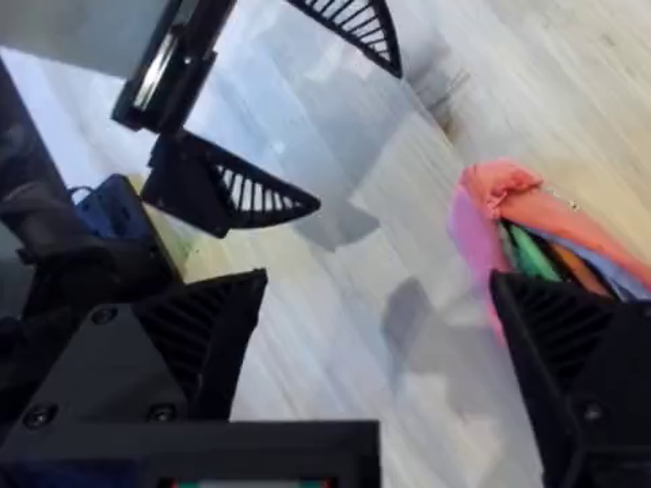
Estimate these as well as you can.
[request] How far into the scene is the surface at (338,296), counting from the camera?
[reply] The depth is 45.0 centimetres.
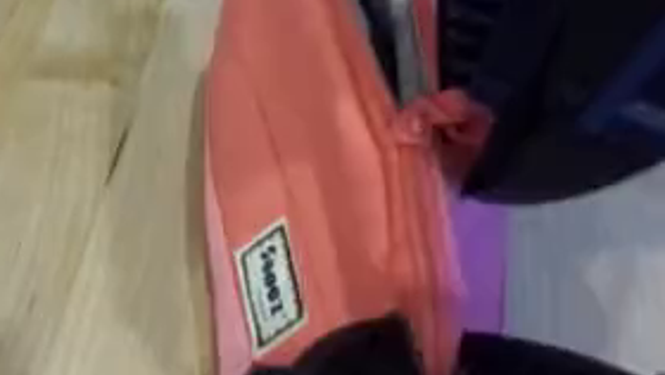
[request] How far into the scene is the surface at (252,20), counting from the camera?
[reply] The depth is 25.7 centimetres.
